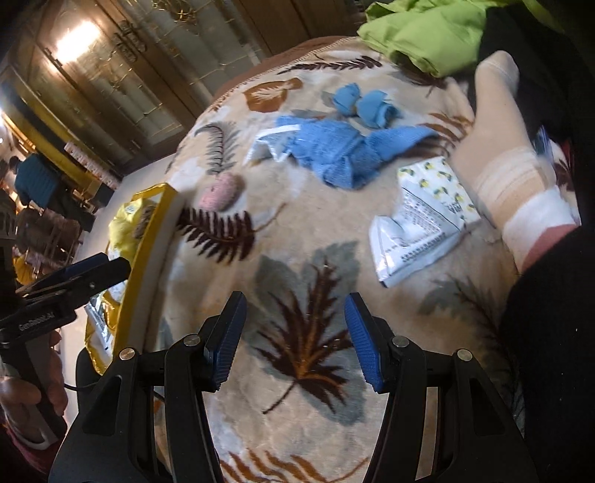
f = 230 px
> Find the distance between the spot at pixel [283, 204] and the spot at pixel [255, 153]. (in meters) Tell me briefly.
Straight line: 0.080 m.
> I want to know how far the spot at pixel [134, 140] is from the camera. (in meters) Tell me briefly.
Maybe 1.460 m.
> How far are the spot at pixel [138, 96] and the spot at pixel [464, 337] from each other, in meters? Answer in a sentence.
My estimate is 1.806 m.
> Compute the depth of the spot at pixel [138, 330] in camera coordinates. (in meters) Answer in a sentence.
The camera is 0.225 m from the spot at pixel [138, 330].
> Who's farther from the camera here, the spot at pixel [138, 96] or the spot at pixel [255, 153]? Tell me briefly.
Looks like the spot at pixel [138, 96].
